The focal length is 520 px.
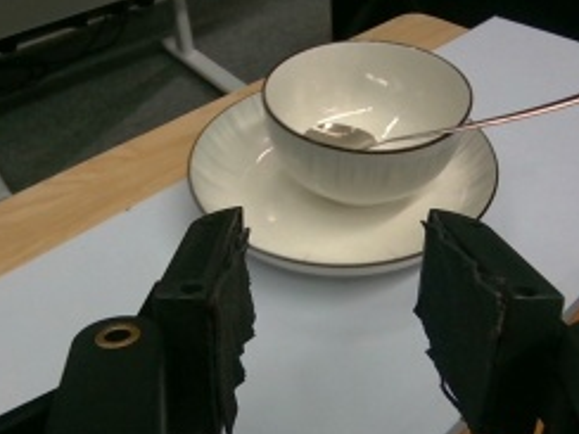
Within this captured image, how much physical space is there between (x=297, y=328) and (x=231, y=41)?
1.75 metres

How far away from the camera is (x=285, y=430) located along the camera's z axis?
219 millimetres

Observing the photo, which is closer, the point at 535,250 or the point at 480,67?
the point at 535,250

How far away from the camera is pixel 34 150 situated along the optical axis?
1428 millimetres

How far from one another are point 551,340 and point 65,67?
1949 millimetres

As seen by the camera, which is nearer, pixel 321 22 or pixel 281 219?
pixel 281 219

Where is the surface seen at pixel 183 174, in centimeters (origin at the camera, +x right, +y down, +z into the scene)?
(-7.8, -3.1, 37.9)

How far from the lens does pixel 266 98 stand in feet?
0.92

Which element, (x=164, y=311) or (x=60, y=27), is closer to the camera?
(x=164, y=311)

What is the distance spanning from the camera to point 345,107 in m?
0.33

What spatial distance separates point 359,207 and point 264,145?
81mm

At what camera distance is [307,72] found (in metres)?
0.32

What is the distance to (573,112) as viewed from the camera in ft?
1.26

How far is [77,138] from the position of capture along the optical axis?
57.29 inches

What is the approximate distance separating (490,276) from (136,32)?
6.787 ft

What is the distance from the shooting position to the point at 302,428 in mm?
220

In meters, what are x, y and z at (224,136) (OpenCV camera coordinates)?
(-0.042, -0.052, 0.336)

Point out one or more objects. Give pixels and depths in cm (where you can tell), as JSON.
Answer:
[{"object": "spoon", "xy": [497, 122]}, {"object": "saucer", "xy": [228, 174], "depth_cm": 32.0}]
